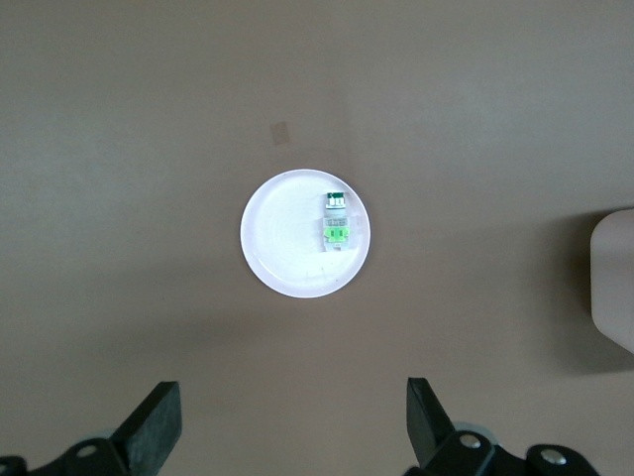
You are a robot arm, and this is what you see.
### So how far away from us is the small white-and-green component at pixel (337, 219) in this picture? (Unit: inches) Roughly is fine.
21 in.

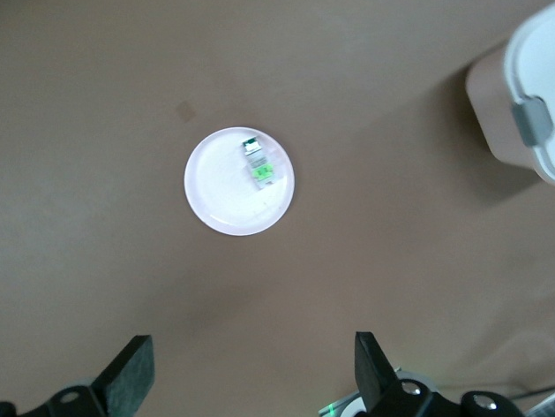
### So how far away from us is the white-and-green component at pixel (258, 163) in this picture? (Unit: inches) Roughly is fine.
22 in.

